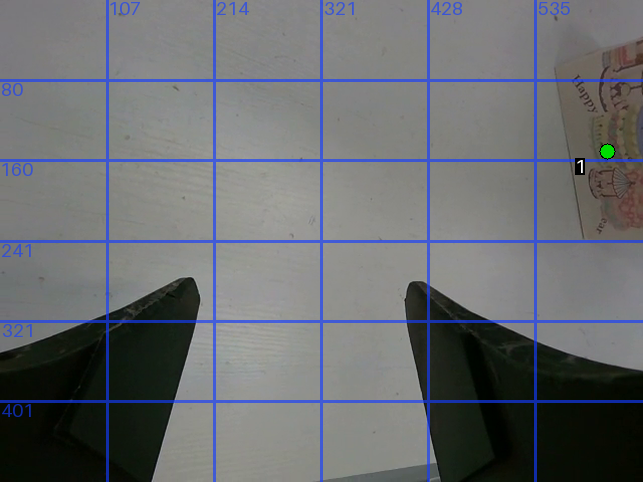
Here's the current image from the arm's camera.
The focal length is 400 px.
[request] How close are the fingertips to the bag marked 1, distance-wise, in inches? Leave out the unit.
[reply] 17.2
